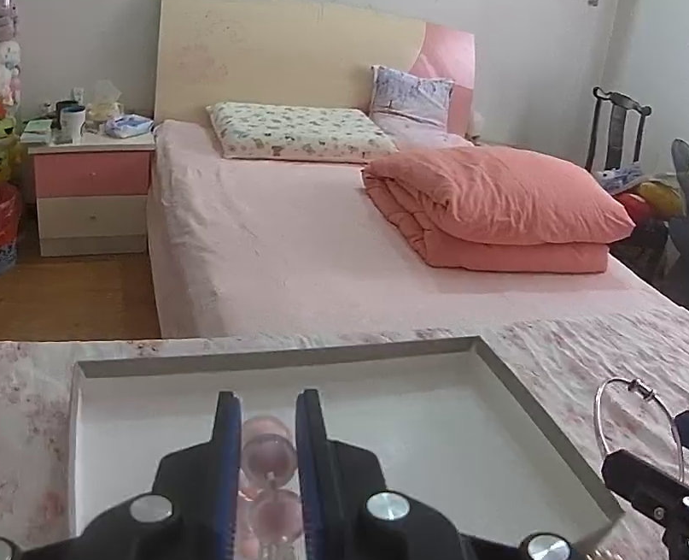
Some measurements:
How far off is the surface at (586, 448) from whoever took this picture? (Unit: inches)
approx. 15.2 inches
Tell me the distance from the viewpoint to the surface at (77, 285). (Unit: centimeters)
approx. 166.3 centimeters
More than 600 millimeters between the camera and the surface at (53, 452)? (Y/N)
N
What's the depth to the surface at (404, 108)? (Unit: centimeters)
approx. 219.2 centimeters
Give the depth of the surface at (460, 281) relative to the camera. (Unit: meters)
approx. 1.283 meters
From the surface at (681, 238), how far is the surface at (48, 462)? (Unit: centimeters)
approx. 231.7 centimeters
